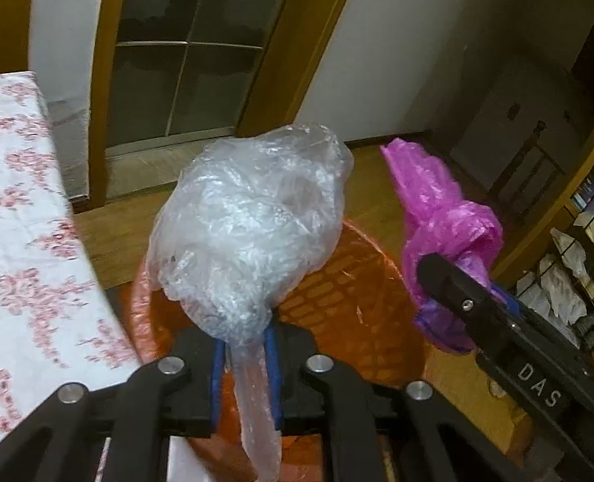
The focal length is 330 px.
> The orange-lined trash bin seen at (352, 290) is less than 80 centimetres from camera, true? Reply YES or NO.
YES
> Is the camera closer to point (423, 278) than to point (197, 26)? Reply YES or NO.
YES
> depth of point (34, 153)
23.6 centimetres
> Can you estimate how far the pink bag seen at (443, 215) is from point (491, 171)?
446.1 centimetres
